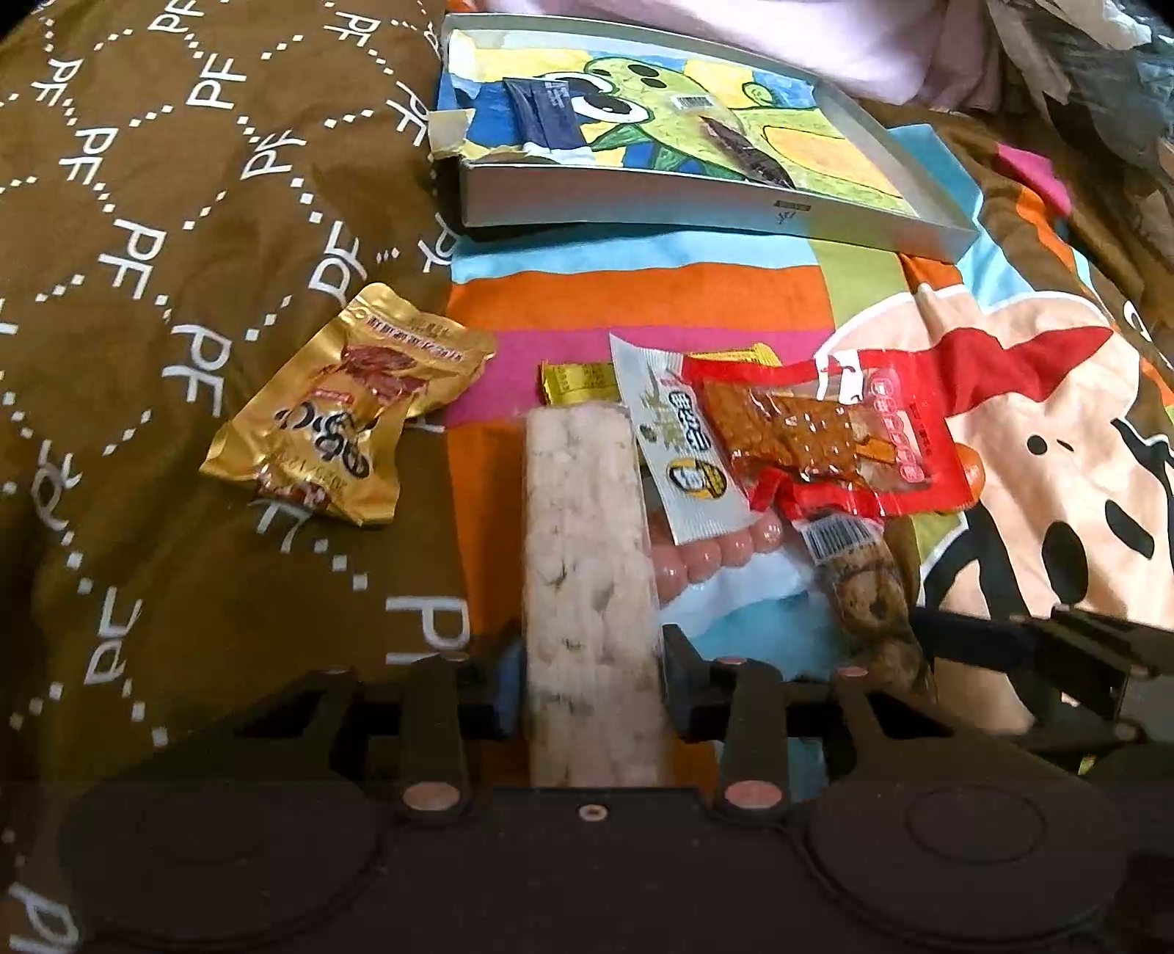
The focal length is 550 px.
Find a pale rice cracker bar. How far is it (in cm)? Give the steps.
Pixel: (582, 579)
Edges: (522, 601), (656, 593)
Apparent size = sqrt((656 - 522)^2 + (601 - 593)^2) = 134 px
Actual size ≈ 3.4 cm
Depth = focal length * actual size / apparent size = 550 * 3.4 / 134 = 14.0 cm
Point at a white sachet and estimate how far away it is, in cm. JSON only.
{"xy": [678, 456], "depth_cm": 18.9}
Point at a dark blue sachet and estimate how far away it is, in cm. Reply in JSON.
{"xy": [543, 110], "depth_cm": 26.5}
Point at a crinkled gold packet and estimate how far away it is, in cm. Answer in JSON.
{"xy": [338, 410], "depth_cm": 15.6}
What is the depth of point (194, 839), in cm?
4.3
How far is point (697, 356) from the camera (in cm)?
23.5
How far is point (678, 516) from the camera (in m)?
0.179
